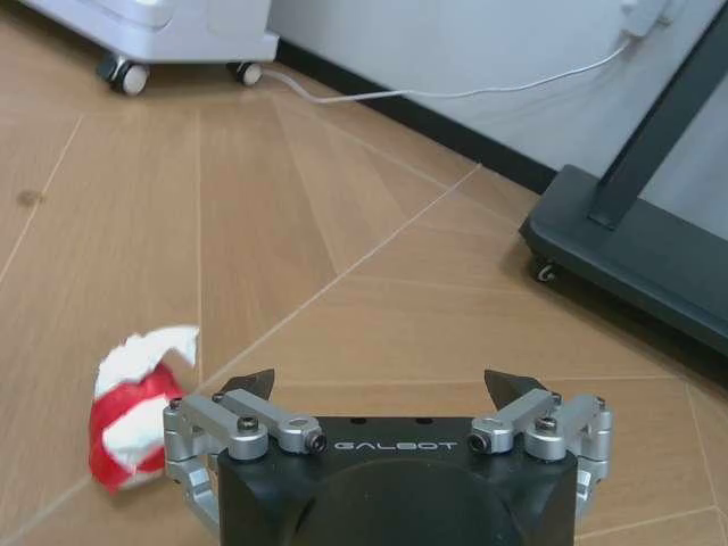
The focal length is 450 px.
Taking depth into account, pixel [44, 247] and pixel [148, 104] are 37.5 centimeters apart.
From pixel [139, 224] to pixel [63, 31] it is 58.7 centimeters.
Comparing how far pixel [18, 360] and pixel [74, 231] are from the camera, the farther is pixel [74, 231].
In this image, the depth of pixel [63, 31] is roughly 76.9 centimeters.
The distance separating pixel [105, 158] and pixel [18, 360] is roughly 29.8 centimeters.
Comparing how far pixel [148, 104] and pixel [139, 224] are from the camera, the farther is pixel [148, 104].
